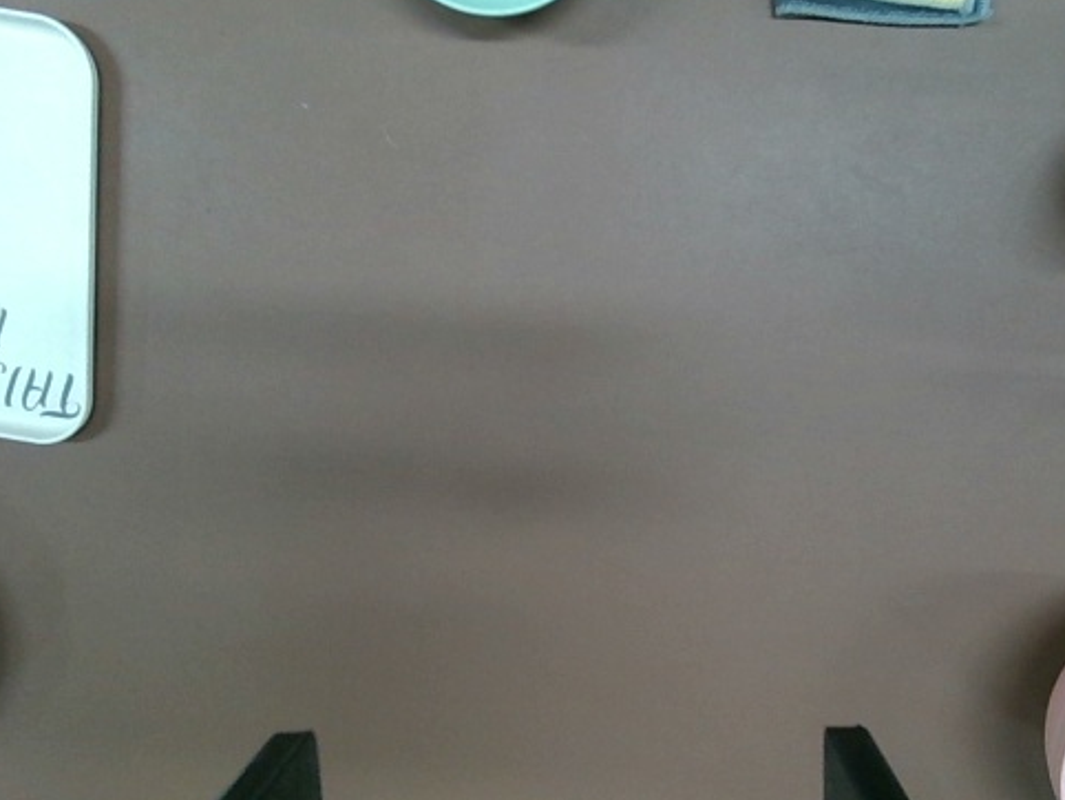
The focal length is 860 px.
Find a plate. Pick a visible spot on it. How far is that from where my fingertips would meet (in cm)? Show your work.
Where the fingertips would meet: at (574, 741), depth ≈ 16.4 cm
Plate: at (9, 93), depth ≈ 51.9 cm
Forward = object depth - fingertip depth = 51.9 - 16.4 = 35.5 cm
Right of the fingertips ≈ -37.0 cm
Down from the fingertips ≈ -26.6 cm
Total distance = √(forward² + right² + down²) = √(35.5² + (-37.0)² + (-26.6)²) = 57.8 cm
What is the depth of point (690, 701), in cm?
59.0
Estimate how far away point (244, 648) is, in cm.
59.7
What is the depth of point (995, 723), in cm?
58.4
